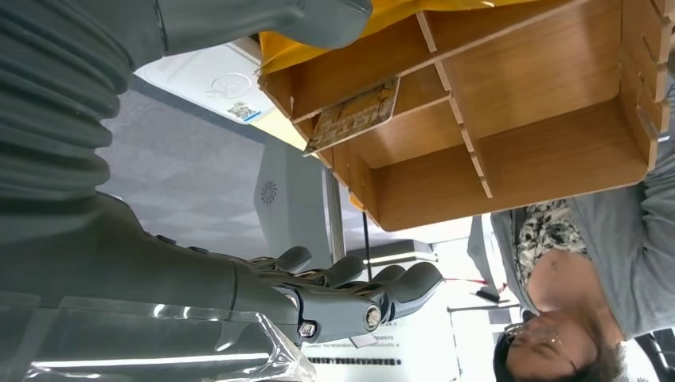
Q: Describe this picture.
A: A dark robotic hand reaches beside a wooden compartment organiser in an upside-down indoor view, with a person in glasses and a grey top nearby.
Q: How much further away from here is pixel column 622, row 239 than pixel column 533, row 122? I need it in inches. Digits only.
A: 16.5
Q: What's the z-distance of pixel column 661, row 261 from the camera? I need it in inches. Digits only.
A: 25.6
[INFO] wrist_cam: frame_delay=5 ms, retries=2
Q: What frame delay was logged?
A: 5 ms
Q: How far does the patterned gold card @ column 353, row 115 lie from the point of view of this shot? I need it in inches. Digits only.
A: 7.6
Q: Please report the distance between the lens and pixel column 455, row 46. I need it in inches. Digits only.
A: 7.1
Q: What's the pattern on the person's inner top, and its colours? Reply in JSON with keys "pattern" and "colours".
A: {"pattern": "mottled print", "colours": ["black", "cream"]}
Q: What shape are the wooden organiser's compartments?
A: Roughly rectangular
